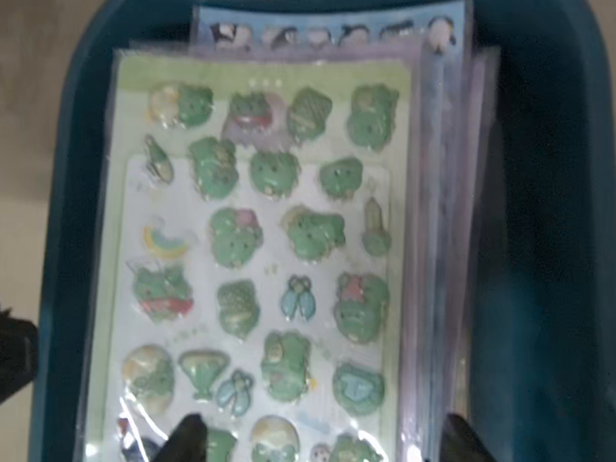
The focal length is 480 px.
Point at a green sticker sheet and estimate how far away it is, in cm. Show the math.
Position in the image: (249, 270)
Opposite edges: (94, 322), (400, 338)
Span in the image = √((400 − 94)² + (338 − 322)²) = 306 px
Physical span ≈ 10.3 cm
Depth = focal length × physical span ÷ span in the image = 480 × 10.3 ÷ 306 = 16.2 cm
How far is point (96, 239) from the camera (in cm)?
17.3
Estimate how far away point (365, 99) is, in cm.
15.1
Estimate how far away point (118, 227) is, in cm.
16.3
